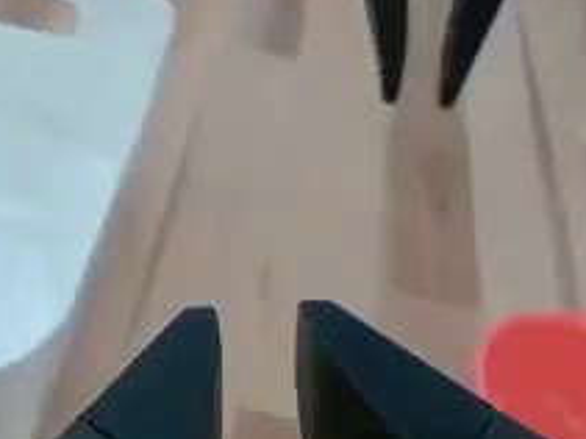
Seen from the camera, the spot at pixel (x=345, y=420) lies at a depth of 9 cm.
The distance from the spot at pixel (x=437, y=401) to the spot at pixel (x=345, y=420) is 1 cm.
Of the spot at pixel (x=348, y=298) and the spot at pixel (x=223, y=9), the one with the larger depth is the spot at pixel (x=223, y=9).
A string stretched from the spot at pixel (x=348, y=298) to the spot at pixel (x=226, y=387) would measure 7 cm.
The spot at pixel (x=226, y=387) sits 32 cm from the camera.
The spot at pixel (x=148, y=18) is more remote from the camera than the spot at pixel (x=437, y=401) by 26 cm.
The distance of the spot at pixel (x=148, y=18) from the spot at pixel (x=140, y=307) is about 11 cm.
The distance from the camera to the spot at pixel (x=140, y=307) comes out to 34 cm.
